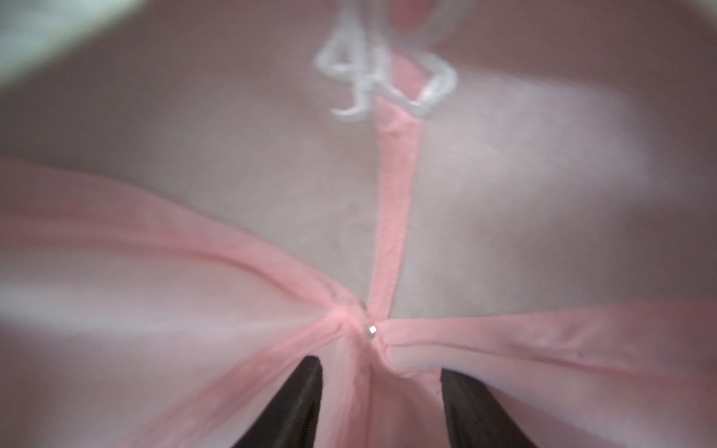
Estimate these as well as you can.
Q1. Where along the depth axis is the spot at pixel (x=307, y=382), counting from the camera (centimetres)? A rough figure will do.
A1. Depth: 9 cm.

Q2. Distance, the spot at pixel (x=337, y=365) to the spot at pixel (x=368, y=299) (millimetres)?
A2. Around 37 mm.

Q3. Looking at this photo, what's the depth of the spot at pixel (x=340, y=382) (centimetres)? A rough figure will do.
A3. Around 14 cm.

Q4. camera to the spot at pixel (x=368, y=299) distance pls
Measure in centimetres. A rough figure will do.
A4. That's 15 cm.

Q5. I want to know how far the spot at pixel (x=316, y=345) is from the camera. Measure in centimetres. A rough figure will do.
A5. That's 14 cm.

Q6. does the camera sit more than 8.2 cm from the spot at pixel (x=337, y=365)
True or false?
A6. true

